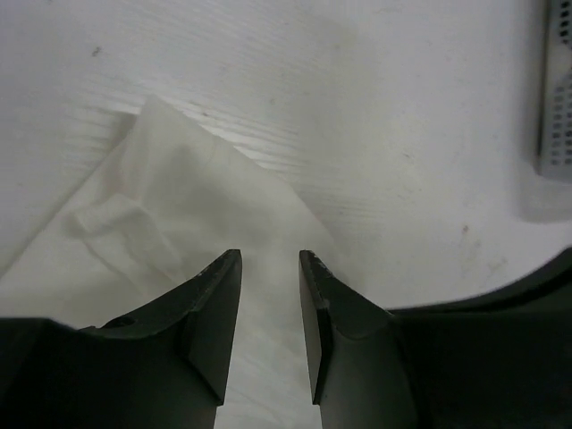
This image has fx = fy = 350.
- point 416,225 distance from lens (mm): 294
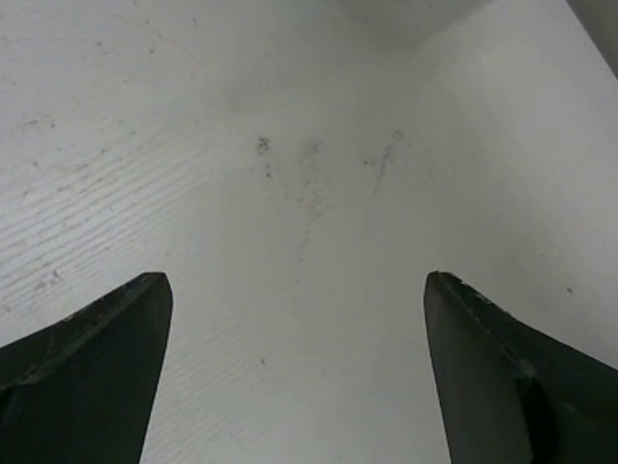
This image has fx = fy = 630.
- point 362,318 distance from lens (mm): 342
